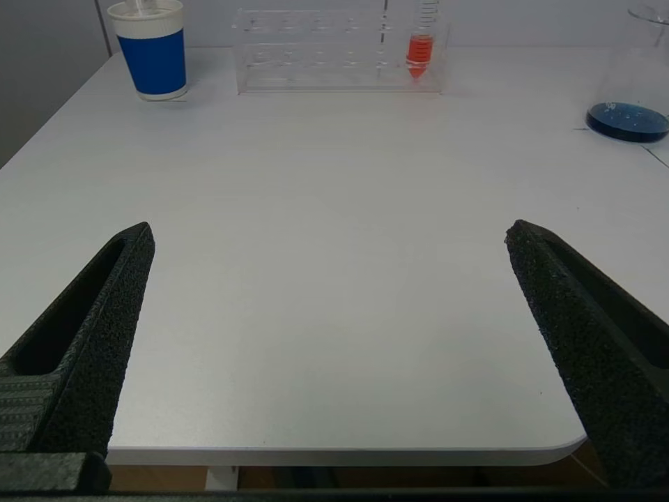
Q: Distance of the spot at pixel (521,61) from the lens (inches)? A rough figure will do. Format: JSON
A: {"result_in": 25}
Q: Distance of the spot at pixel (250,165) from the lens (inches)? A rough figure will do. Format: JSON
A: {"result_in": 16}
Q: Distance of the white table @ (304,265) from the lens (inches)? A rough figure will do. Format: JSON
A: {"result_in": 12}
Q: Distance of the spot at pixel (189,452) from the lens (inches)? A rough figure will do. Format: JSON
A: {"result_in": 8}
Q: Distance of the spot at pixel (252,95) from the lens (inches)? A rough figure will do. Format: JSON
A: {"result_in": 20}
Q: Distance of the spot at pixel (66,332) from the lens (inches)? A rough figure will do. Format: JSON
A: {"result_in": 3}
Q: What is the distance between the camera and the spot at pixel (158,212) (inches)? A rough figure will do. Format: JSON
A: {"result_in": 13}
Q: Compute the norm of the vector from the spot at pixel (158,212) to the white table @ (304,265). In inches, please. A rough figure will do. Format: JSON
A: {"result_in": 5}
